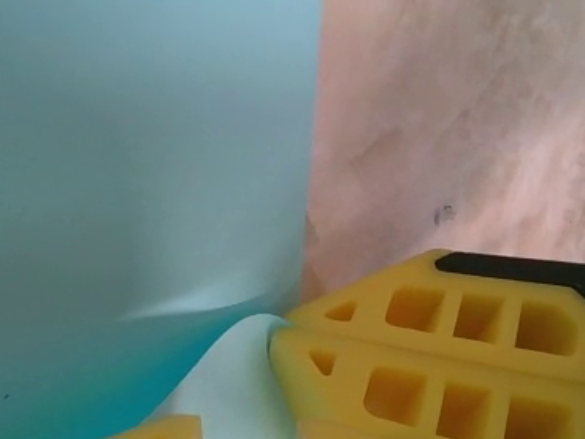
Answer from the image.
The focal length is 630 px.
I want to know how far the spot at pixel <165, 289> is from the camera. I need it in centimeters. 10.7 cm
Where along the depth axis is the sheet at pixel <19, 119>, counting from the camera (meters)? 0.077 m
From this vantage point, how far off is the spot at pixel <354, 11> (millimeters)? 125 mm
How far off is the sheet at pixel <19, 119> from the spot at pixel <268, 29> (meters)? 0.048 m
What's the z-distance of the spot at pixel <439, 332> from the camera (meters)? 0.117 m
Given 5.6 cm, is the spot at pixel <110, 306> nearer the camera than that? no
